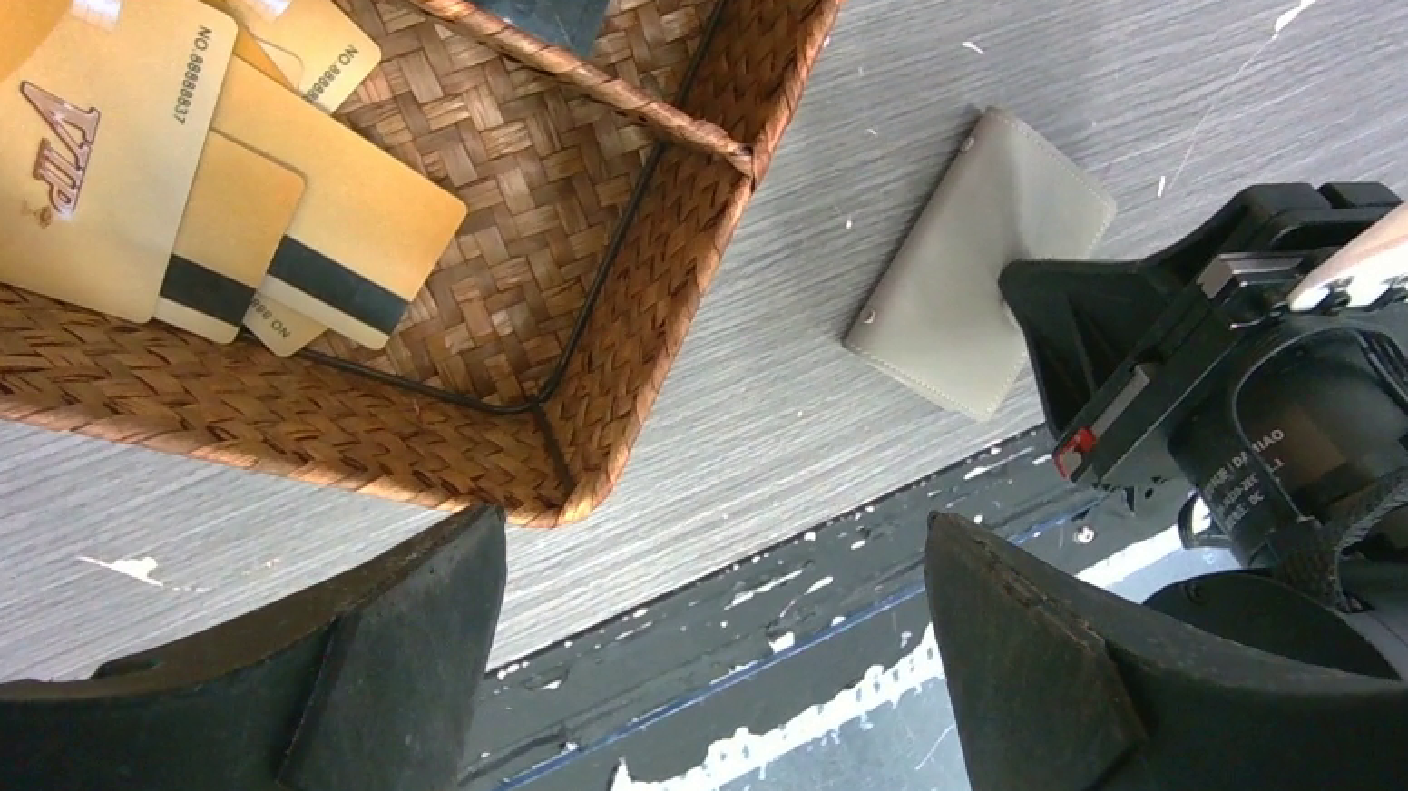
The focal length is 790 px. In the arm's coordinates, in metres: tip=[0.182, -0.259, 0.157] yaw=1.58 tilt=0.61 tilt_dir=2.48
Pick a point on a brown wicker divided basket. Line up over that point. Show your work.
Brown wicker divided basket: at (599, 155)
Spot straight below the gripper: (554, 330)
Gap right in the picture ≈ 0.019 m
Gap up in the picture ≈ 0.057 m
Picture right, in the arm's axes = (cos(yaw), sin(yaw)) = (cos(1.58), sin(1.58)) = (-0.009, 1.000)
Picture up, in the arm's axes = (-sin(yaw), cos(yaw)) = (-1.000, -0.009)
Move = gap right · picture right + gap up · picture up = 0.019 · (-0.009, 1.000) + 0.057 · (-1.000, -0.009) = (-0.057, 0.018) m
Target = tip + move = (0.182, -0.259) + (-0.057, 0.018) = (0.125, -0.241) m
Distance to move = √((-0.057)² + 0.018²) = 0.060 m
Already lined up (within 0.02 m)? 0.060 ≥ 0.02, so no
